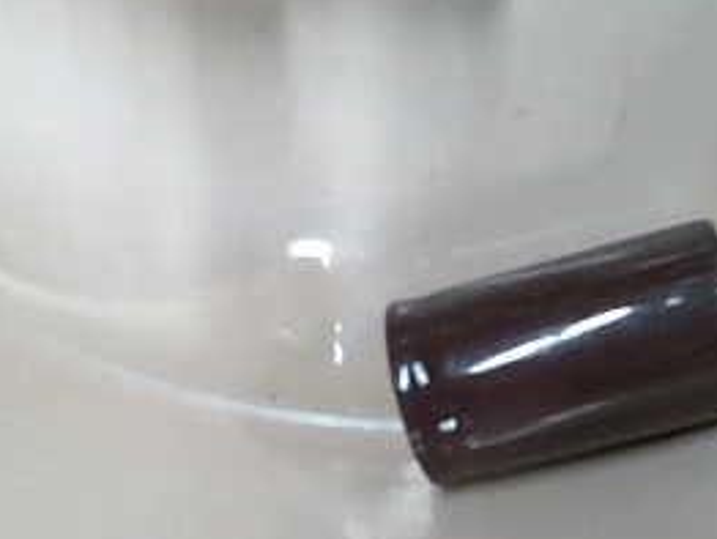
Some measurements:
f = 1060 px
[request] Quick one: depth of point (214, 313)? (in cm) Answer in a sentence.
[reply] The estimated depth of point (214, 313) from the camera is 18.8 cm.
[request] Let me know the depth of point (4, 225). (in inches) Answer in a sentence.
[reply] The estimated depth of point (4, 225) from the camera is 7.1 in.
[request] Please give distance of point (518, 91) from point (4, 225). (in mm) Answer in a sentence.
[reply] Point (4, 225) lies at a distance from point (518, 91) of about 89 mm.
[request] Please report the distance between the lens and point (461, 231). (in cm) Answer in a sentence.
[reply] The distance between the lens and point (461, 231) is 19.0 cm.
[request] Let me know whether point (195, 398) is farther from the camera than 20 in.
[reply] No.
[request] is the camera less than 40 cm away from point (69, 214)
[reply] Yes.
